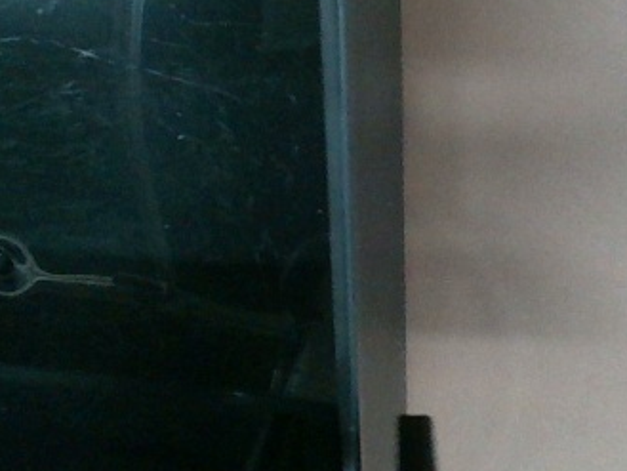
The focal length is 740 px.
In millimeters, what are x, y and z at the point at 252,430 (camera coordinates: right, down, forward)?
(-19, 63, 249)

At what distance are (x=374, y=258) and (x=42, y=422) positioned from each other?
0.555ft

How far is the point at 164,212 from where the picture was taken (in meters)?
0.23

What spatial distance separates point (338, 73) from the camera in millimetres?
116

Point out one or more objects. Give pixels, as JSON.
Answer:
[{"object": "box wall", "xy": [368, 203]}]

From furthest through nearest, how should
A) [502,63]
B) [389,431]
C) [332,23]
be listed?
[502,63]
[389,431]
[332,23]

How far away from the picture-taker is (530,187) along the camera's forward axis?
0.22 metres

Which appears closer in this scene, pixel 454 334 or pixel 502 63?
pixel 502 63

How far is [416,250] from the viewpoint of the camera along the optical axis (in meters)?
0.24

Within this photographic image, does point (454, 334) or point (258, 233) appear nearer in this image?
point (258, 233)

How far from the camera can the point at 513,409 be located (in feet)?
0.83

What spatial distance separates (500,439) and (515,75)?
13.0cm

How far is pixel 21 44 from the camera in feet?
0.73

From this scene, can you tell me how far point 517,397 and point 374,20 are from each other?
0.15m

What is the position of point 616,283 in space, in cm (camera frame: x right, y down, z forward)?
(9.5, 1.5, 22.5)

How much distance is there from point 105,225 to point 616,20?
0.17 m

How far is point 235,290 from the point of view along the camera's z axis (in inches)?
9.35

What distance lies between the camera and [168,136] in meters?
0.22
